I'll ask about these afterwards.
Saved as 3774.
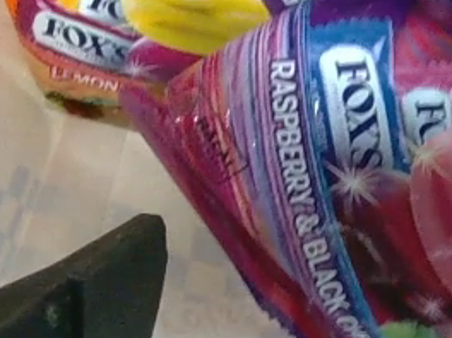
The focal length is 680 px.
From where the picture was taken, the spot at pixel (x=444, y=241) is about 13.6 cm away.
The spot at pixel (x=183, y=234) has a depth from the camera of 22.7 cm.
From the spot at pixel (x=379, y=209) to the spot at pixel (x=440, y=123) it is 2.2 cm.
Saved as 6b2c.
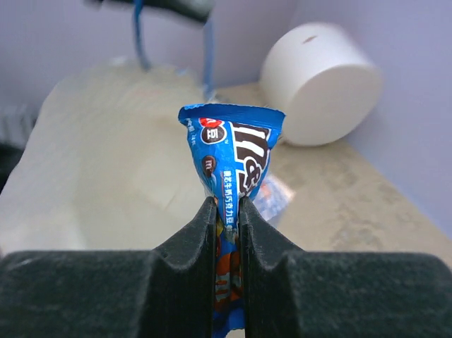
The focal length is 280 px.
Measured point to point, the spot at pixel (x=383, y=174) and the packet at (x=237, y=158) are 72.3 cm apart.
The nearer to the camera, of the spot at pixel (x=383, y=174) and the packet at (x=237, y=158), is the packet at (x=237, y=158).
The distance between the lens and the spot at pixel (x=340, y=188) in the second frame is 66.6 cm.
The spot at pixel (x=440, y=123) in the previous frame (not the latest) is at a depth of 12.7 cm.
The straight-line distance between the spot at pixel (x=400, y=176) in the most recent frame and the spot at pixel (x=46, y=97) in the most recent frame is 87.1 cm.
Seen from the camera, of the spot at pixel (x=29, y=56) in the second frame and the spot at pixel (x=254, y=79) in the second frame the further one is the spot at pixel (x=254, y=79) in the second frame.
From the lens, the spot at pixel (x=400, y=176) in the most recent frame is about 70.3 cm away.
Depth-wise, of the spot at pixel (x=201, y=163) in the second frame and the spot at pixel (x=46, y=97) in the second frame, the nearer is the spot at pixel (x=201, y=163) in the second frame.
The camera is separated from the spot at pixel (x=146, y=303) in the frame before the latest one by 14.1 cm.
